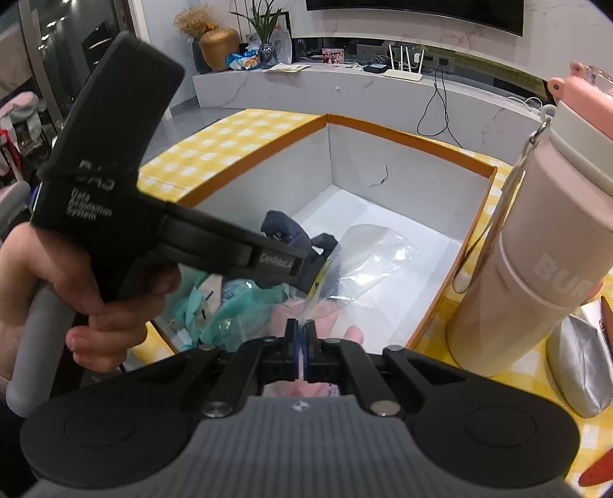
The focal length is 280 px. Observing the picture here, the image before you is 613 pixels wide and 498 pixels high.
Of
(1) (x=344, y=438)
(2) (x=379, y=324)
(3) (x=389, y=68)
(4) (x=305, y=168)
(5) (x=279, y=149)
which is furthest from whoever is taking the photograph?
(3) (x=389, y=68)

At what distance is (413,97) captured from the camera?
112.8cm

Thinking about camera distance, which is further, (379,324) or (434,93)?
(434,93)

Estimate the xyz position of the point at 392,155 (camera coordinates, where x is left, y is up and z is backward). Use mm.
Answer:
(-98, 111, -288)

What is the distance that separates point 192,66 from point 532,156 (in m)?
2.432

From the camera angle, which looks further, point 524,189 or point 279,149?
point 279,149

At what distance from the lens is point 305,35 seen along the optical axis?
1377 millimetres

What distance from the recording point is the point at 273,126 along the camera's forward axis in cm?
56.1

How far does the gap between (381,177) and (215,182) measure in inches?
7.37

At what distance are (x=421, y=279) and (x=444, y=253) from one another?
49 millimetres

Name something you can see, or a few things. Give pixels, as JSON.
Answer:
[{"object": "clear bag", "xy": [368, 261]}]

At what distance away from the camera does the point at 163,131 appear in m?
1.758

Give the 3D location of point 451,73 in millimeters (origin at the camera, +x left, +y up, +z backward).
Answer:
(-766, 938, -1098)

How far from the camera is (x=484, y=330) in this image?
0.168 metres

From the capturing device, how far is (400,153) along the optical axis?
0.280 metres

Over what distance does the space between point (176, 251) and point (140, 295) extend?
0.056 m

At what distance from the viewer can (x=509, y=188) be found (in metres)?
0.128

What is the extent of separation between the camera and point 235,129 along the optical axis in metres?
0.577
